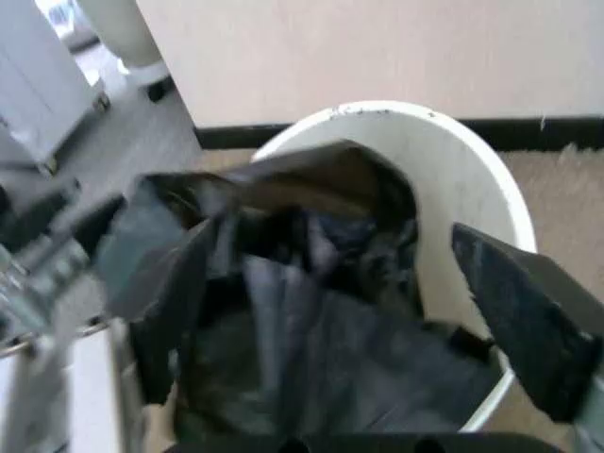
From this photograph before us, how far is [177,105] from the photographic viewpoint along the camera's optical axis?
1.07 m

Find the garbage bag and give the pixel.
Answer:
(312, 310)

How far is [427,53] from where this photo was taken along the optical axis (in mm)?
520

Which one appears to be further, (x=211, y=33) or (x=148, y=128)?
(x=148, y=128)

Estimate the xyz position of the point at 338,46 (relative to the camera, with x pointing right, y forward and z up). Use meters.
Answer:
(0.074, 0.569, 0.250)

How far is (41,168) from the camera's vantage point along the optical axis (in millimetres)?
1067

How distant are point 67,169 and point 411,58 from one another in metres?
1.15

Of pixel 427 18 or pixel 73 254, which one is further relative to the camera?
pixel 427 18

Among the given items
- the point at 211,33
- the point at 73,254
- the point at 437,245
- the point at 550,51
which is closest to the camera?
the point at 73,254

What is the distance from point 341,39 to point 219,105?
0.35m

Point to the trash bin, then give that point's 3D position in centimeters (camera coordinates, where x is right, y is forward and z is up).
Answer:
[471,179], at (14.7, 25.9, 3.0)

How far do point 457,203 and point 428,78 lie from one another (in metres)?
0.33

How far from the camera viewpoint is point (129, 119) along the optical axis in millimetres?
1132

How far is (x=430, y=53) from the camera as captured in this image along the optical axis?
20.39 inches

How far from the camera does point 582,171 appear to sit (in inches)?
19.57

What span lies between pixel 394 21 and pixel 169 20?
0.47 meters

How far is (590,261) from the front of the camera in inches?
16.86

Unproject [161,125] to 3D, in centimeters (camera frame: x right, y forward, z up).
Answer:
(-45.6, 102.7, 25.3)

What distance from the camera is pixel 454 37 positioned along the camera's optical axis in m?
0.49
